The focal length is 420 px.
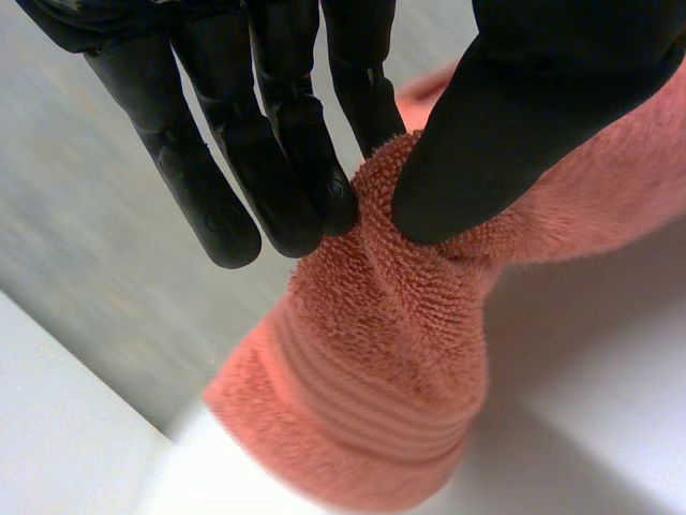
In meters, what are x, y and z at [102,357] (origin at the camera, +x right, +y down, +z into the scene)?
(-0.367, 0.147, 0.635)

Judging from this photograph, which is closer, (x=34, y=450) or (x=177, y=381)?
(x=34, y=450)

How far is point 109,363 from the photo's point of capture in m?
0.64

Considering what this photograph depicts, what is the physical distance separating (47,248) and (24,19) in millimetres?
308

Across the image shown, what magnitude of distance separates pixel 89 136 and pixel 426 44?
20.81 inches

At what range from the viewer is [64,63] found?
22.65 inches

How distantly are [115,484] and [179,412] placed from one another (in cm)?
17.2

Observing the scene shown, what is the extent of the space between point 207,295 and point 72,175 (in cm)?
25.5

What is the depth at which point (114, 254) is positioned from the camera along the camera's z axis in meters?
0.62

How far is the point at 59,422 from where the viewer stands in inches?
19.94

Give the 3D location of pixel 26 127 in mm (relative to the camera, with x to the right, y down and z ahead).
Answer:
(-438, -185, 575)

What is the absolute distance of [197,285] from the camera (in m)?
0.65

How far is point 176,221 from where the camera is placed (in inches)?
24.81

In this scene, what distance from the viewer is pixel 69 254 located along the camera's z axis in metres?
0.61

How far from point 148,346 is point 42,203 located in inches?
9.98

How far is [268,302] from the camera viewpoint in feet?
2.21

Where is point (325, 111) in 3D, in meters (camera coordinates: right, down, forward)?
(-0.029, -0.233, 0.654)

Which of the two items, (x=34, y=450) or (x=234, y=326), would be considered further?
(x=234, y=326)

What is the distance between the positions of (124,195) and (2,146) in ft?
0.54

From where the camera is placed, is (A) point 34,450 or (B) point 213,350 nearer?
(A) point 34,450

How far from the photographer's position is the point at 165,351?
0.65 meters
